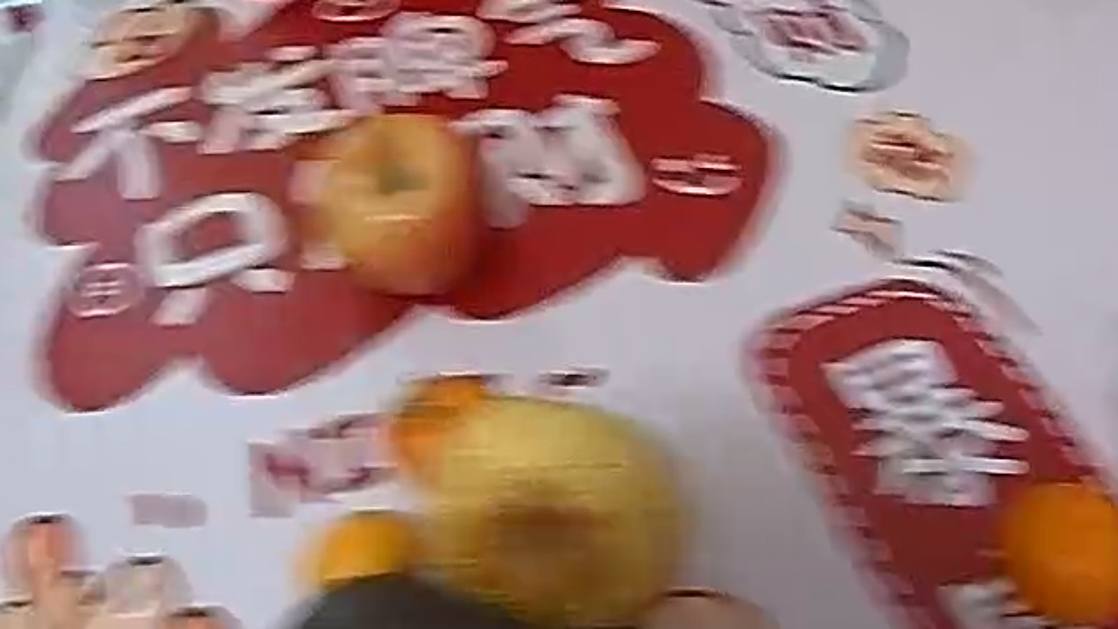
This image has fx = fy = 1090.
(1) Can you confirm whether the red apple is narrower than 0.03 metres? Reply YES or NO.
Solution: NO.
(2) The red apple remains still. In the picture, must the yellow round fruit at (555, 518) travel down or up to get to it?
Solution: Up.
